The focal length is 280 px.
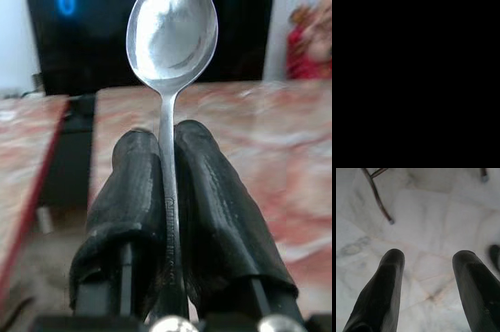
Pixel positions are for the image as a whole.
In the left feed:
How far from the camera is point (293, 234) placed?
0.773 feet

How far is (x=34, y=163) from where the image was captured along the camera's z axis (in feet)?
1.27

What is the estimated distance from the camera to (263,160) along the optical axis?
0.35 meters

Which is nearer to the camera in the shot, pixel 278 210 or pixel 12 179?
pixel 278 210

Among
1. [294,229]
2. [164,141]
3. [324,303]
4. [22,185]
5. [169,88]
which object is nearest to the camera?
[164,141]

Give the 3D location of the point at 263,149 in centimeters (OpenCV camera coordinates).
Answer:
(13.0, -2.2, 38.3)

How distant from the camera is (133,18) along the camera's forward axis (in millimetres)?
124

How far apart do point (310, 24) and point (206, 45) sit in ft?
4.58

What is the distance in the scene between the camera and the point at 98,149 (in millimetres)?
398

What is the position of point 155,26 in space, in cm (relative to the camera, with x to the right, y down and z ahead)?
(-0.5, -6.2, 12.3)

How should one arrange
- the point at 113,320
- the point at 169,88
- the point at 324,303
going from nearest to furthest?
the point at 113,320, the point at 169,88, the point at 324,303

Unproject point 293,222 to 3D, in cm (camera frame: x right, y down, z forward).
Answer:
(11.1, 4.9, 25.0)

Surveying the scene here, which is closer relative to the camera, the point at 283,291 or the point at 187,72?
the point at 283,291

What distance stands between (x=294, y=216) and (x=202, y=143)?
8.27 inches

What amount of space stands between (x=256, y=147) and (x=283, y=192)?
0.11 meters

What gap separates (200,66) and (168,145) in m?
0.05

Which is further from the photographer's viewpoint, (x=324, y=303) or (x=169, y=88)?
(x=324, y=303)

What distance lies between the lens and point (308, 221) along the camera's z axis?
251mm

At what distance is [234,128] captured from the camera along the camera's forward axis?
17.78 inches

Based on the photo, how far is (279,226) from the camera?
0.24 metres

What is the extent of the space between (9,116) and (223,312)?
0.66 metres

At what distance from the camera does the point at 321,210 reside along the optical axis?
0.866 ft

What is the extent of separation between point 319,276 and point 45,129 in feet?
1.57
